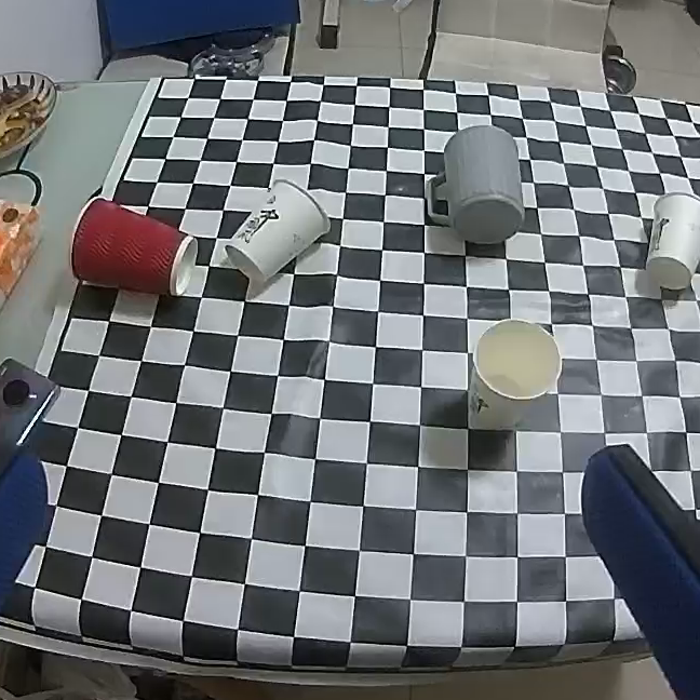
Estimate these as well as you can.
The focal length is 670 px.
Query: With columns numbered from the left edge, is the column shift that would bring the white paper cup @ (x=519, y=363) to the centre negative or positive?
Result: negative
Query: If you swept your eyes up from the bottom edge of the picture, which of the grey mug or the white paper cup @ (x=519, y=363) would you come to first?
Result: the white paper cup
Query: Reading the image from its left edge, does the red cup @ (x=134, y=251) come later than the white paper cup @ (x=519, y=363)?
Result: no
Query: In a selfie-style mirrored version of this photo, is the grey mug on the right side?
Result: no
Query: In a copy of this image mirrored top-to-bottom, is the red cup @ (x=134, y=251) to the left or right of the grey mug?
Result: left
